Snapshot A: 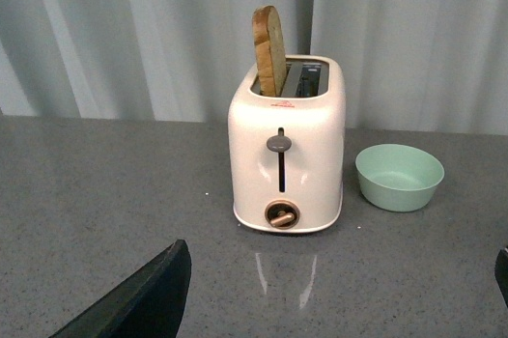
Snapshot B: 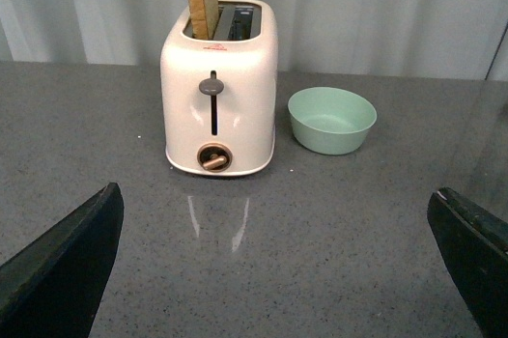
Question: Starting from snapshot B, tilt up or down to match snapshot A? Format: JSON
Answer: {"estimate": "up"}

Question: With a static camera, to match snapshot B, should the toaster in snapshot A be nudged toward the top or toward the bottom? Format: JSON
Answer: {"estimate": "toward the top"}

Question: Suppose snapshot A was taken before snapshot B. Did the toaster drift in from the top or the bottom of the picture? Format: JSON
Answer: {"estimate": "the bottom"}

